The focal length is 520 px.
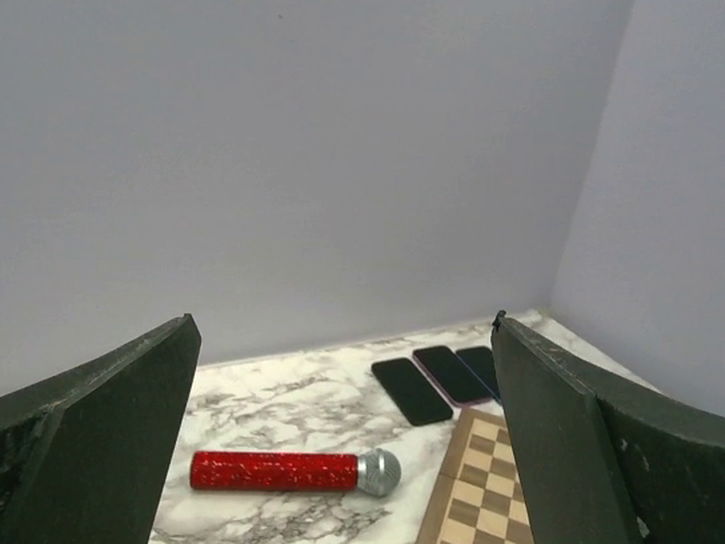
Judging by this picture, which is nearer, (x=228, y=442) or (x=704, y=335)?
(x=228, y=442)

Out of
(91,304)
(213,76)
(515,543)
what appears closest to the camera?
(515,543)

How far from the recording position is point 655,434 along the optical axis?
0.227ft

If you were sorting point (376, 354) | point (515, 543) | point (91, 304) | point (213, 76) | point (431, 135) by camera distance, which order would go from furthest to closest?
point (376, 354) > point (431, 135) > point (91, 304) > point (213, 76) > point (515, 543)

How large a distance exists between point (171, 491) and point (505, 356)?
0.550 meters

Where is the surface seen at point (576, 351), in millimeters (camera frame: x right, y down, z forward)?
(398, 147, 965)

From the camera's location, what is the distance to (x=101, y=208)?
639mm

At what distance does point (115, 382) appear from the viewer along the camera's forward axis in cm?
10.3

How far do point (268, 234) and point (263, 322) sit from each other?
145 millimetres

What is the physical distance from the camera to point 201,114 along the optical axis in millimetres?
646

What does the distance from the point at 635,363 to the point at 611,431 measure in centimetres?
100.0

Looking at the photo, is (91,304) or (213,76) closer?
(213,76)

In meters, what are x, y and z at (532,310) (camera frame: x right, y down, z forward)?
(0.359, 0.080, 1.099)

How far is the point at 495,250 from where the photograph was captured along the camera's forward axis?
38.66 inches

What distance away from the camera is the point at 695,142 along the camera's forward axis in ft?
2.699

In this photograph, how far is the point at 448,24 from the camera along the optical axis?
748 millimetres

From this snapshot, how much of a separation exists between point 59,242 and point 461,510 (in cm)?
56.5

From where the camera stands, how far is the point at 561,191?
999mm

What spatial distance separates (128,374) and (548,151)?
3.107 ft

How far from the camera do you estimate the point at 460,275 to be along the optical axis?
0.965 metres

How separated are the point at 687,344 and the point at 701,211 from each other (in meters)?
0.223

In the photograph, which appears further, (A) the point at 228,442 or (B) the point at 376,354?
(B) the point at 376,354

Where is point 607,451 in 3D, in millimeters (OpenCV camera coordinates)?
(38, 28, 80)
